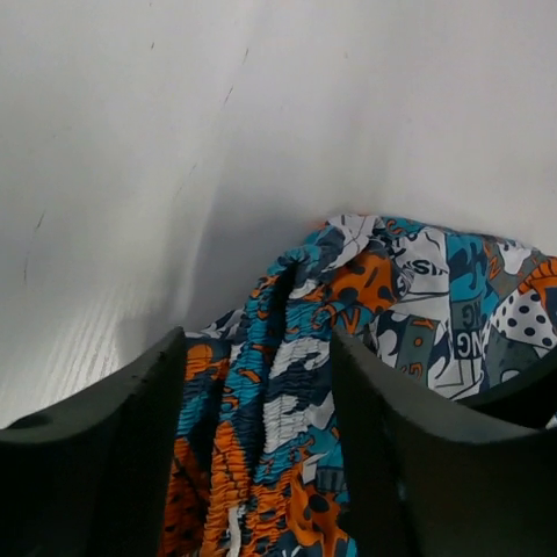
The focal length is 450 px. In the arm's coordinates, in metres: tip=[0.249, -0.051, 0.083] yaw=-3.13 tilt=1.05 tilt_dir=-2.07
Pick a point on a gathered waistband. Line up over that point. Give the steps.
Gathered waistband: pixel (281, 383)
Where the gripper would land: (161, 316)
Error right in the picture ~ 0.035 m
Error up in the picture ~ -0.028 m
Picture right, in the arm's axes = (cos(yaw), sin(yaw)) = (cos(-3.13), sin(-3.13)) = (-1.000, -0.012)
Picture up, in the arm's axes = (-sin(yaw), cos(yaw)) = (0.012, -1.000)
Move = error right * picture right + error up * picture up = 0.035 * (-1.000, -0.012) + (-0.028) * (0.012, -1.000) = (-0.035, 0.028) m
Target = tip + move = (0.249, -0.051) + (-0.035, 0.028) = (0.214, -0.023) m
Length of the move = sqrt((-0.035)**2 + 0.028**2) = 0.045 m
Lined up before the move (within 0.02 m)? 0.045 >= 0.02, so no
